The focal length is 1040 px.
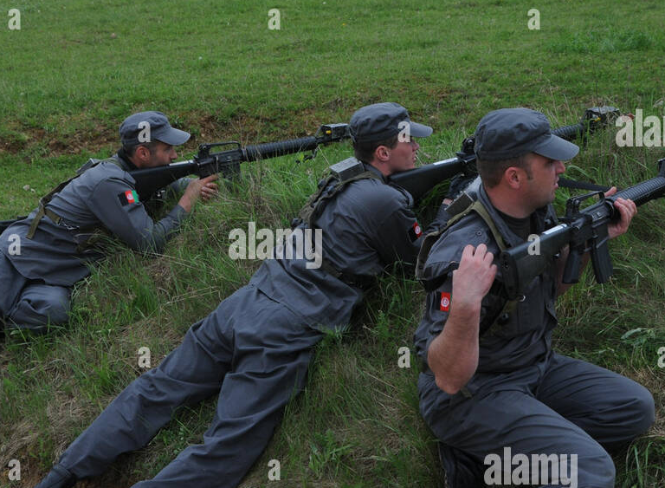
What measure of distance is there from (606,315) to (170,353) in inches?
94.0

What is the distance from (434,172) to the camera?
5656 millimetres

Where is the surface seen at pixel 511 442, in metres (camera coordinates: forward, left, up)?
(4.13, -0.71, -0.79)

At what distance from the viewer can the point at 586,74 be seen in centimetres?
1116

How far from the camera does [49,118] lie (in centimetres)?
1209

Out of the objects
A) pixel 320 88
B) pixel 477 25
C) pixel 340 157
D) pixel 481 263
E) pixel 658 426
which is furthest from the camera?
pixel 477 25

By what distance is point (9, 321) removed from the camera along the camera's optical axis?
21.5ft

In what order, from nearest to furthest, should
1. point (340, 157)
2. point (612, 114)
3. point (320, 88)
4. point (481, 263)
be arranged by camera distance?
point (481, 263), point (612, 114), point (340, 157), point (320, 88)

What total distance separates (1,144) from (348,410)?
789 cm

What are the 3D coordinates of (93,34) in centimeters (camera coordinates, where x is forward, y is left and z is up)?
(1671, 385, 338)

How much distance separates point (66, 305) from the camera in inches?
258

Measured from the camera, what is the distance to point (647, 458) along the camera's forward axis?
4513mm

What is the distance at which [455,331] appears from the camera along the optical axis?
3.85 meters

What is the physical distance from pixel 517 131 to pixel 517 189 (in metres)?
0.25

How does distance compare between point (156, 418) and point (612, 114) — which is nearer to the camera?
point (156, 418)

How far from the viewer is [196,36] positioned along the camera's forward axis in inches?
627

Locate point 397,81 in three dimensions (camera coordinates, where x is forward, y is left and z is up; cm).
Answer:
(1178, -72, 181)

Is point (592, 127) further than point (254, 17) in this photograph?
No

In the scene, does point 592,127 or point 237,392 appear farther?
point 592,127

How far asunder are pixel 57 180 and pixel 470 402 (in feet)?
24.8

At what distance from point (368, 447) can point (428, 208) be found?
176 cm

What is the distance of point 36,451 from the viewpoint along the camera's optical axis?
5.88 meters

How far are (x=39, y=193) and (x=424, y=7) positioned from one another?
8217mm
